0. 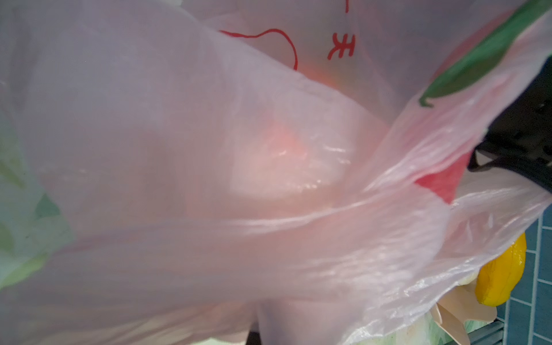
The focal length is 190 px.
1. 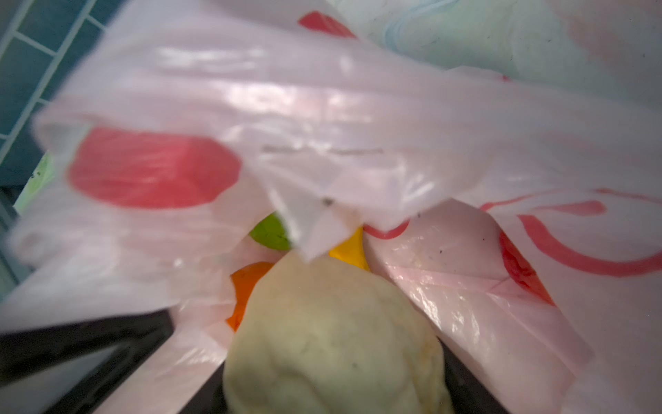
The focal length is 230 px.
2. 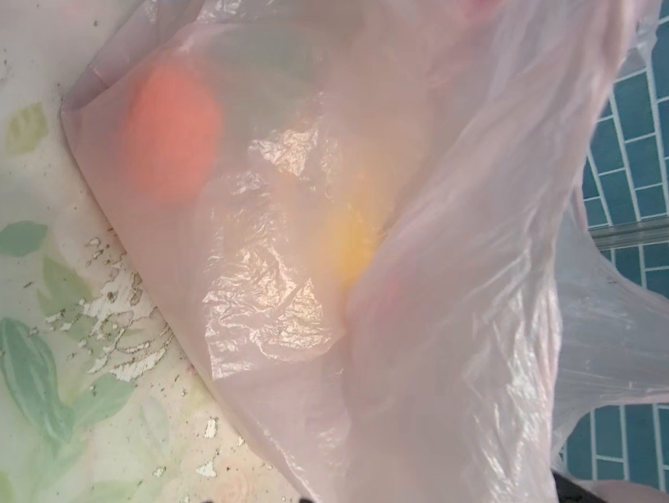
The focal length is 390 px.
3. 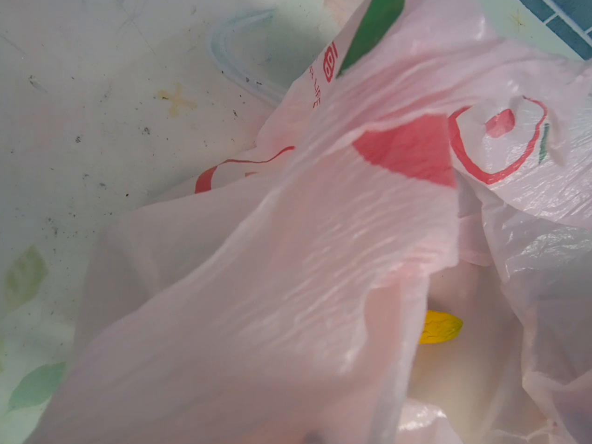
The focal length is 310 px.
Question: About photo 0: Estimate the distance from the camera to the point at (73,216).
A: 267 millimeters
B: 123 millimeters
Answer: B

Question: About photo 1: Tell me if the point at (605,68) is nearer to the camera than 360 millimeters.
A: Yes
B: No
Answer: A

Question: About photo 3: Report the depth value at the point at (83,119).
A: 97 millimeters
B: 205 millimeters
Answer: B

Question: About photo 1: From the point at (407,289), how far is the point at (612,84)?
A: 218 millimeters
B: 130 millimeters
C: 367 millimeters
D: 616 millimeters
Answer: A

